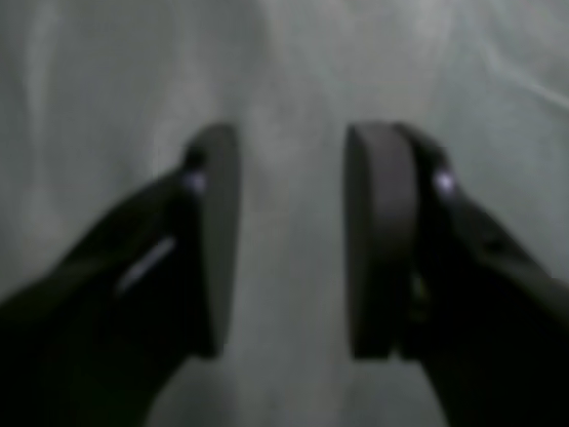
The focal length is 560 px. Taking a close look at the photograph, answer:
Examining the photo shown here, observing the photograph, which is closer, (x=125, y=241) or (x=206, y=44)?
(x=125, y=241)

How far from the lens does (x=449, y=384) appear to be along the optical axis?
92mm

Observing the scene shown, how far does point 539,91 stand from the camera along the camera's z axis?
0.211 metres

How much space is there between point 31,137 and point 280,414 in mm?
118

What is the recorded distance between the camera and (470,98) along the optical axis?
0.206 meters

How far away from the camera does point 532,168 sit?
207 millimetres

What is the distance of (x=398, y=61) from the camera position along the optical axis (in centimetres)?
20.2

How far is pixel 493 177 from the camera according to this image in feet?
0.668

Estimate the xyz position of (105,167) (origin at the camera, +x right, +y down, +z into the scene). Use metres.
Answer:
(-0.057, -0.015, 0.179)

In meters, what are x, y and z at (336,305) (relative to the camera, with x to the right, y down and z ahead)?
(0.018, 0.031, 0.188)

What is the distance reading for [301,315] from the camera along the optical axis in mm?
185

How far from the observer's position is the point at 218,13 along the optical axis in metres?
0.192

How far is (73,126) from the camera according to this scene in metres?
0.179

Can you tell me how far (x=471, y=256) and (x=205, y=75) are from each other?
13.2 centimetres

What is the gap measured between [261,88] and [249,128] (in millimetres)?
15

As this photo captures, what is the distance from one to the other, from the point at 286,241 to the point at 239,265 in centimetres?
1.8

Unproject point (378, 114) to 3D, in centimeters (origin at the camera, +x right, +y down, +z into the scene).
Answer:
(3.4, -3.6, 19.8)

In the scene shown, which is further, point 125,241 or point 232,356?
point 232,356

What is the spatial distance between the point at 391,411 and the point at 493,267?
0.125m

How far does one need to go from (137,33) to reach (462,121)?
120 mm
